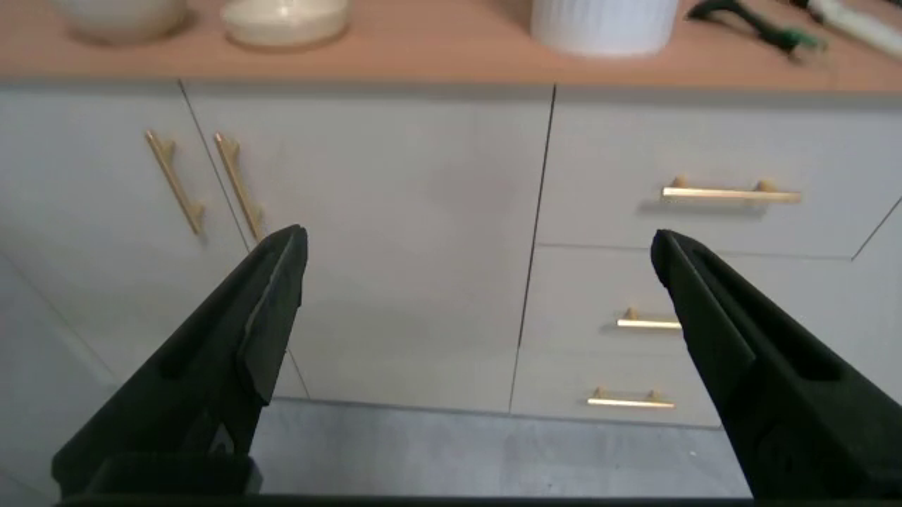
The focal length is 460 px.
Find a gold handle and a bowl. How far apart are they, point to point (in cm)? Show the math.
Gold handle: at (161, 147), depth ≈ 51.0 cm
Bowl: at (268, 23), depth ≈ 43.4 cm
Offset across the image ≈ 18.0 cm
Depth offset = 51.0 - 43.4 = 7.6 cm
Total distance = √(offset across the image² + depth offset²) = √(18.0² + 7.6²) = 19.5 cm
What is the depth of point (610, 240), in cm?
57.3
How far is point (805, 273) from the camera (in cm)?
60.1
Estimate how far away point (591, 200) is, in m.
0.534
